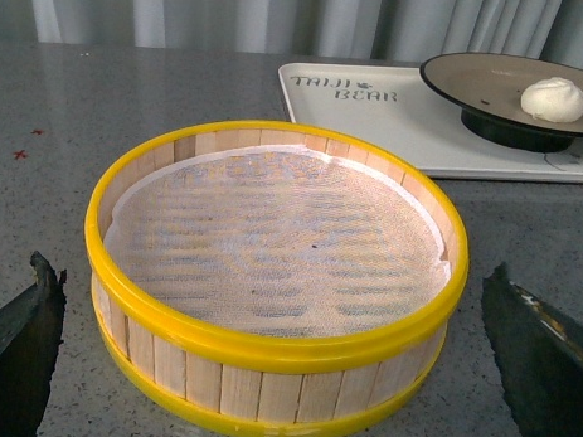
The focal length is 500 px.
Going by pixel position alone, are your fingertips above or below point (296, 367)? above
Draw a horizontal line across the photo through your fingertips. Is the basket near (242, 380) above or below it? below
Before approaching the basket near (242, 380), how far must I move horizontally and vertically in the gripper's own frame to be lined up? left 0.1 centimetres; down 11.1 centimetres
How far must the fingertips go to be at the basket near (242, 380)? approximately 13.1 centimetres
